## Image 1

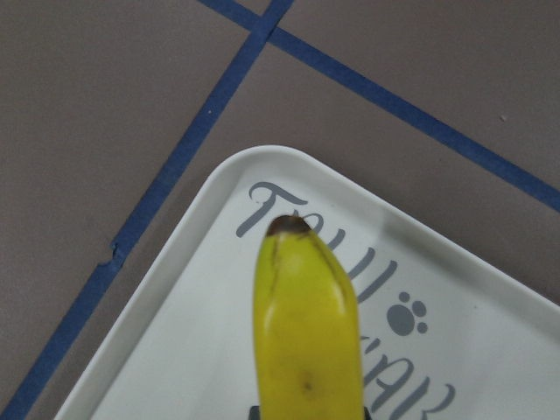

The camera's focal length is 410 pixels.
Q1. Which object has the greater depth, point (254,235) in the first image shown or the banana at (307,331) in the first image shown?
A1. Point (254,235) in the first image shown

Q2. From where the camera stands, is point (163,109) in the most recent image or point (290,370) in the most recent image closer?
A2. Point (290,370) in the most recent image

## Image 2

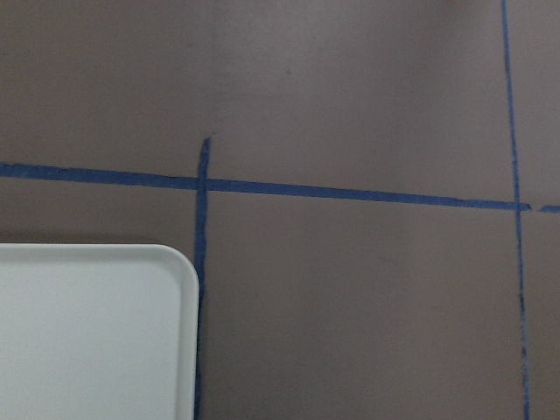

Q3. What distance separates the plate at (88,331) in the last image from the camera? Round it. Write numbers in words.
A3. Twenty-nine centimetres

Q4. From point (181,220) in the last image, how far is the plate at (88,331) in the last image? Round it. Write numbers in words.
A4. Eleven centimetres

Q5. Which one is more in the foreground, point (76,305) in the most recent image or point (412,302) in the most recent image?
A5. Point (76,305) in the most recent image

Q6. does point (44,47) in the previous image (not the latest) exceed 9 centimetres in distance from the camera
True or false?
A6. True

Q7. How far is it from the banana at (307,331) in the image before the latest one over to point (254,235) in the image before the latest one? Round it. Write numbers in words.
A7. Seven centimetres

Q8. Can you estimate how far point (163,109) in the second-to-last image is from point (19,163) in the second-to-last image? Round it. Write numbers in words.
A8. Seven centimetres

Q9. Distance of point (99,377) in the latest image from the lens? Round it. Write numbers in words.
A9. Twenty-nine centimetres

